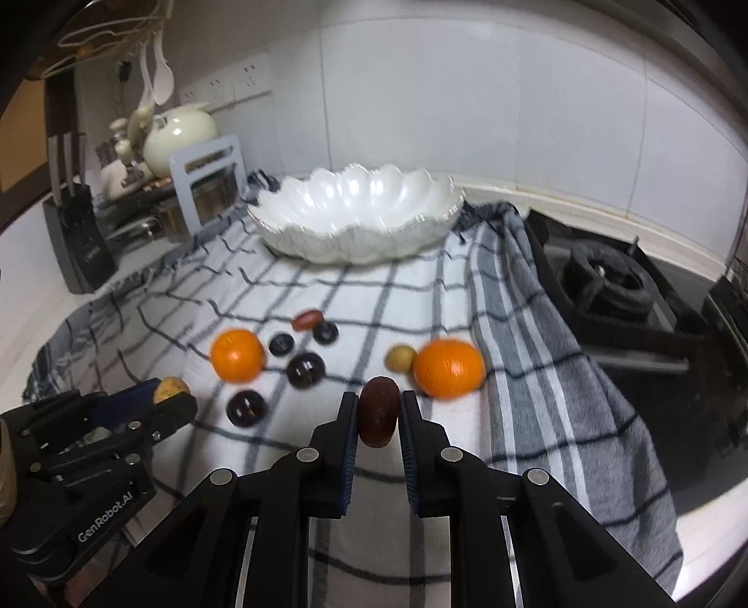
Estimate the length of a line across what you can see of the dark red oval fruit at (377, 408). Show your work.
True span: about 3.1 cm
Edge pixels: (373, 447), (382, 376)
Span in pixels = sqrt((382 - 373)^2 + (447 - 376)^2) = 72 px
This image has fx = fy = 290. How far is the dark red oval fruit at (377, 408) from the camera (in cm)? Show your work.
Distance from the camera = focal length * true span / span in pixels = 290 * 3.1 / 72 = 12.5 cm
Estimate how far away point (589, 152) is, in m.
0.337
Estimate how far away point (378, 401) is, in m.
0.115
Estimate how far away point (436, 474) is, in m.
0.073
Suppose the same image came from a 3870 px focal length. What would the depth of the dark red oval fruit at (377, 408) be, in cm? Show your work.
Distance from the camera = focal length * true span / span in pixels = 3870 * 3.1 / 72 = 166.6 cm
